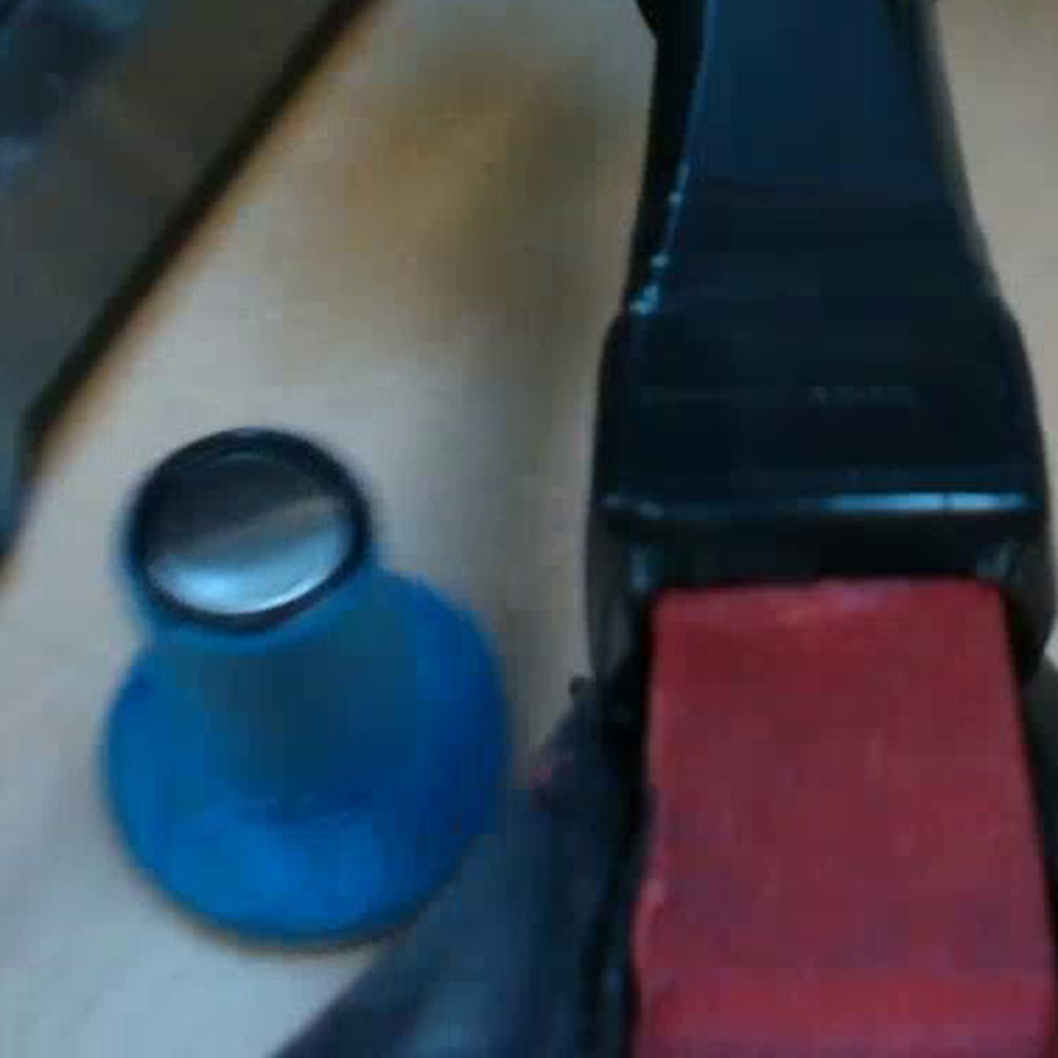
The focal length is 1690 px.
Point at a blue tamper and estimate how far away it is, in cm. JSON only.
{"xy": [303, 748], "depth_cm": 18.9}
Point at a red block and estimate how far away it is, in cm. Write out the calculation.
Location: (846, 883)
Opposite edges: (650, 820), (1034, 820)
Size in pixels = 1034 - 650 = 384 px
Real size ~ 1.9 cm
Depth = focal length * real size / size in pixels = 1690 * 1.9 / 384 = 8.4 cm
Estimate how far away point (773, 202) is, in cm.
10.8
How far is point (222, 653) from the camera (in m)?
0.166
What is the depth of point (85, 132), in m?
0.219
